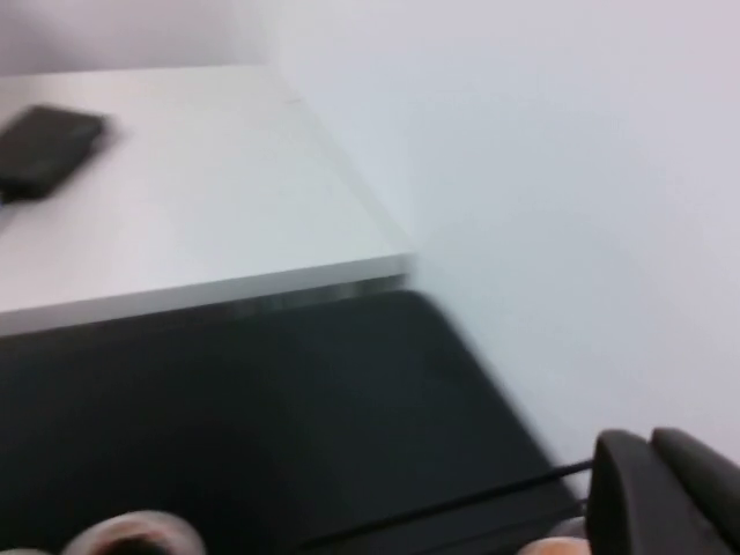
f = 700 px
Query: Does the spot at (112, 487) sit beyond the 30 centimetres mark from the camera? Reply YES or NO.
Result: YES
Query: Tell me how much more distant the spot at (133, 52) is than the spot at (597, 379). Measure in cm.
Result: The spot at (133, 52) sits 65.0 centimetres further back.
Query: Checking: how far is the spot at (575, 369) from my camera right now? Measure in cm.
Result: That's 58.0 centimetres.
